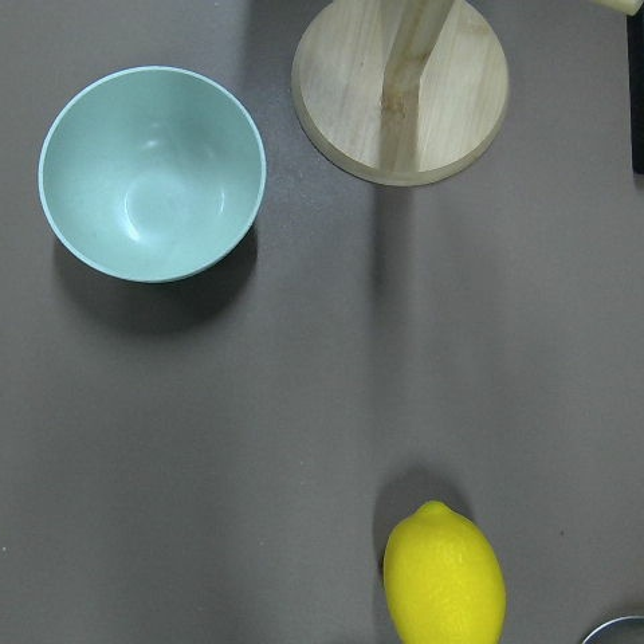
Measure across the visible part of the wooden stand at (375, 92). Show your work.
Physical size ≈ 14.6 cm
Edges: (293, 92), (507, 92)
Size in the image = 507 − 293 = 214 px
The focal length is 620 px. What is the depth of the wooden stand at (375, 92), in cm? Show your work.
Depth = focal length × physical size / size in the image = 620 × 14.6 / 214 = 42.3 cm
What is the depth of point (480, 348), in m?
0.402
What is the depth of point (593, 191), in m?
0.421
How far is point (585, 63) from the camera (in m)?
0.438
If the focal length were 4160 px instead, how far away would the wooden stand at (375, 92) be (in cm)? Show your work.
Depth = focal length × physical size / size in the image = 4160 × 14.6 / 214 = 283.8 cm
